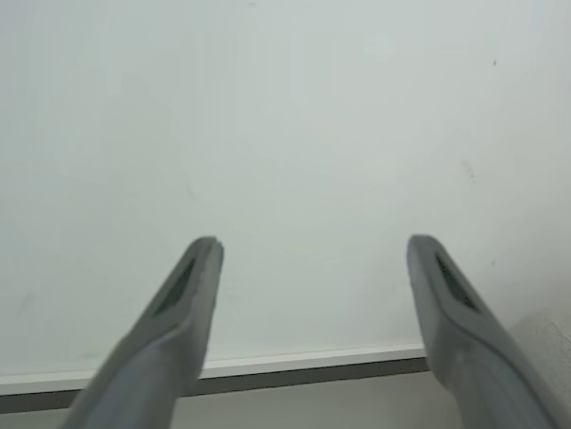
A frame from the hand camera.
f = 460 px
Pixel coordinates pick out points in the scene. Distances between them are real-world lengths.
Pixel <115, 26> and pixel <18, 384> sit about 520 mm from each other.
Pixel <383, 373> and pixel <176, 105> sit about 639 mm from each other.
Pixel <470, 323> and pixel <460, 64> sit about 629 mm from each other.
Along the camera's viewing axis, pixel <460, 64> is 627 mm out.
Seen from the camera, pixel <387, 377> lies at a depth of 889 mm.
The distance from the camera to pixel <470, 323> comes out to 79 mm.
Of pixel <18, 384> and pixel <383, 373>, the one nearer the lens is pixel <18, 384>.
